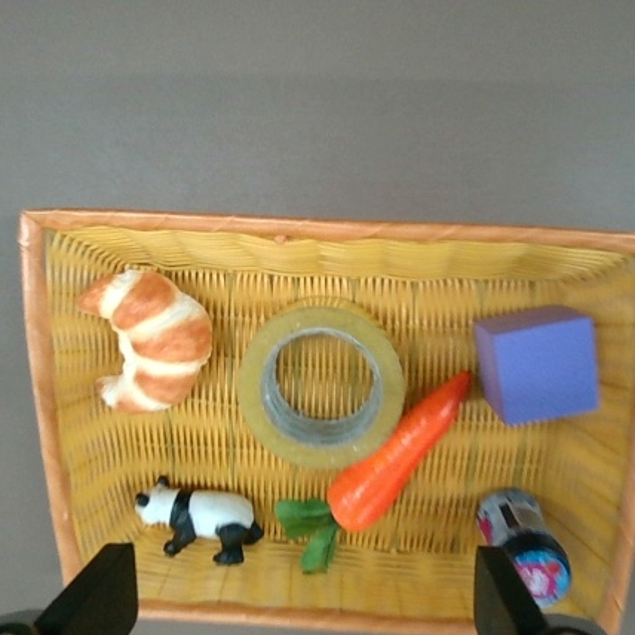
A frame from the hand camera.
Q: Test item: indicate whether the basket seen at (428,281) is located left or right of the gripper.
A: right
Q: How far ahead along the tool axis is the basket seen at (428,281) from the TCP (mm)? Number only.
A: 255
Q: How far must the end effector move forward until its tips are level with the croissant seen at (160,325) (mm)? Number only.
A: 216
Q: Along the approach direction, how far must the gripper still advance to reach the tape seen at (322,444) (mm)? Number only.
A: 226
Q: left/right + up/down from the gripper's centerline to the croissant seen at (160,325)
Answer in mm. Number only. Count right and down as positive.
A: -108, -67
